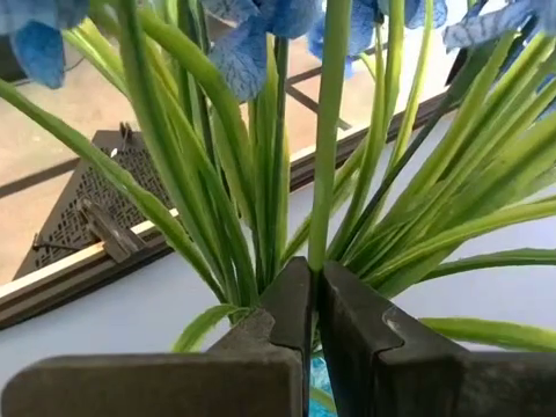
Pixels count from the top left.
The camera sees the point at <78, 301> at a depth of 26.5 centimetres.
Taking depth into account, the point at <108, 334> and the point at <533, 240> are 35.1 centimetres apart.
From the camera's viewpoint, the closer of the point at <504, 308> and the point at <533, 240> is the point at <504, 308>.
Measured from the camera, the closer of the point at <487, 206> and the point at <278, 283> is the point at <278, 283>.
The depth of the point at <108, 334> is 25.1 centimetres.
